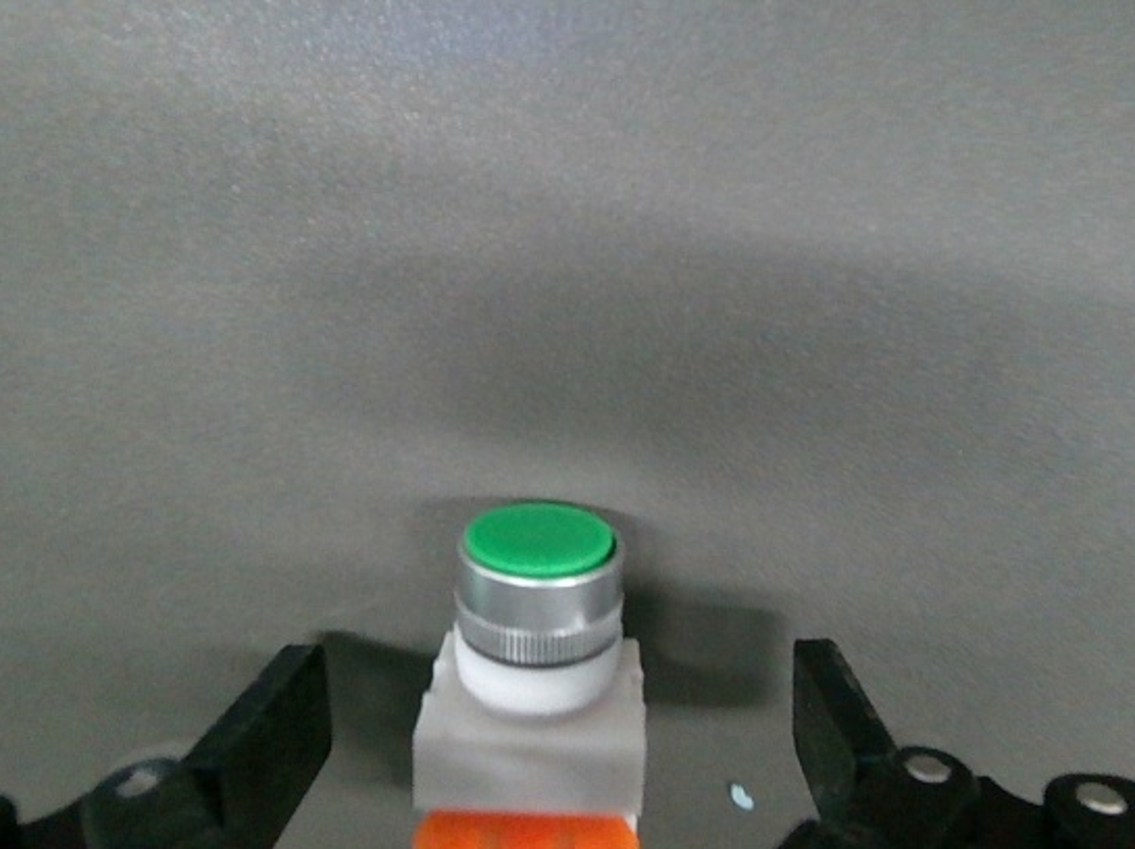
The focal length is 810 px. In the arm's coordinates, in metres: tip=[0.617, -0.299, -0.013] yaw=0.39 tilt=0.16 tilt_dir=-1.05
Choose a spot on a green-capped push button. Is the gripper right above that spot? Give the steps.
Green-capped push button: pixel (534, 685)
Spot straight below the gripper: (563, 696)
Gap right in the image ≈ -0.002 m
Gap up in the image ≈ 0.026 m
Image right, in the arm's axes = (cos(yaw), sin(yaw)) = (cos(0.39), sin(0.39)) = (0.925, 0.380)
Image up, in the arm's axes = (-sin(yaw), cos(yaw)) = (-0.380, 0.925)
Move = gap right × image right + gap up × image up = -0.002 × (0.925, 0.380) + 0.026 × (-0.380, 0.925) = (-0.012, 0.023) m
Target = tip + move = (0.617, -0.299) + (-0.012, 0.023) = (0.605, -0.276) m
Length of the move = √((-0.012)² + 0.023²) = 0.026 m
Lined up (within 0.02 m)? 0.026 ≥ 0.02, so no
